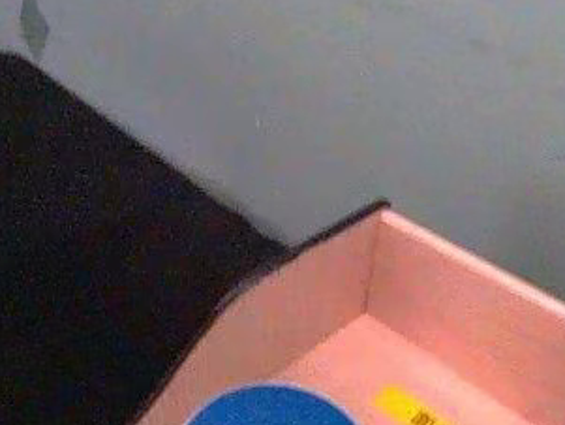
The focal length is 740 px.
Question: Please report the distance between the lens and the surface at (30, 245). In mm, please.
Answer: roughly 495 millimetres

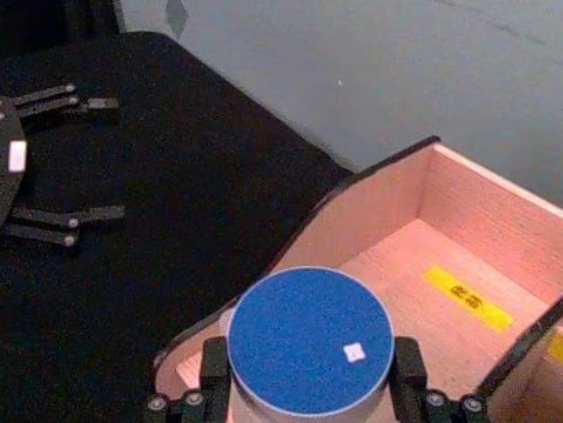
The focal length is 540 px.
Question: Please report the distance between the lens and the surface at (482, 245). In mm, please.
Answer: roughly 304 millimetres

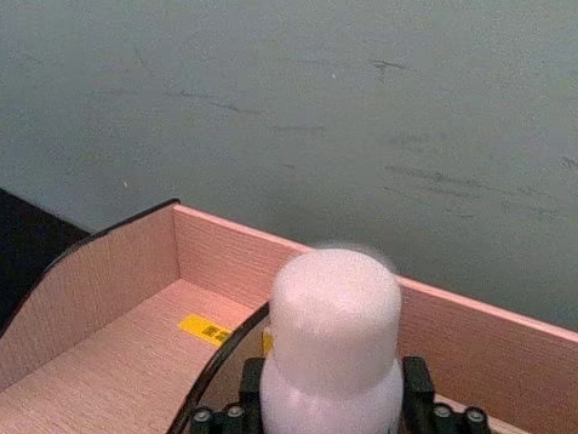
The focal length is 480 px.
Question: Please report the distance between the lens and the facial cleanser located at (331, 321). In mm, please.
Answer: roughly 128 millimetres

